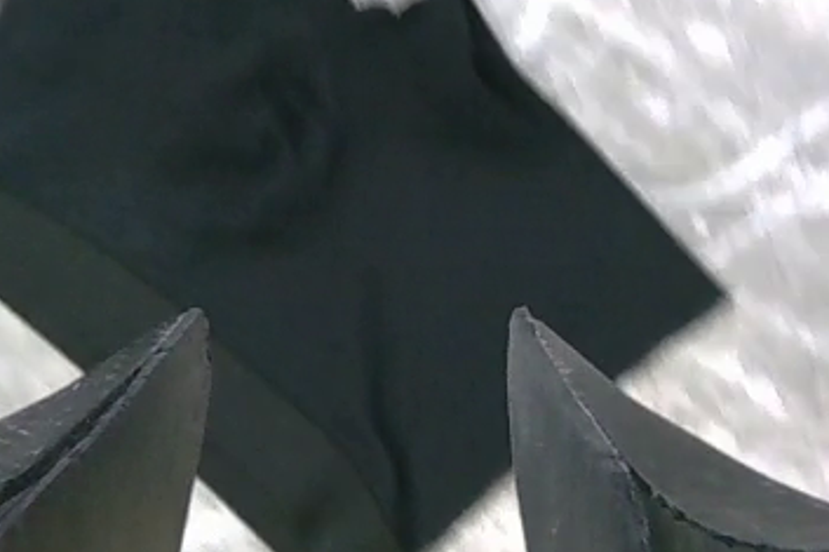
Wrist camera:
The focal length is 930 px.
The plain black soft fabric underwear is positioned to the gripper's left.
In the pointing direction, the distance still to close between the jaws and the plain black soft fabric underwear is 0.232 metres.
